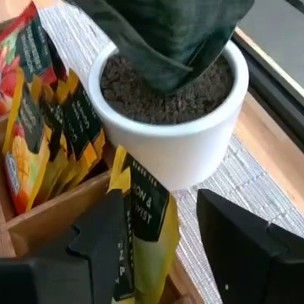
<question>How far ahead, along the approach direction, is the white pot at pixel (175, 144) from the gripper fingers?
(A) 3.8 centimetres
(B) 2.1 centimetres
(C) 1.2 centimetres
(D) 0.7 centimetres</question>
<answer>(A)</answer>
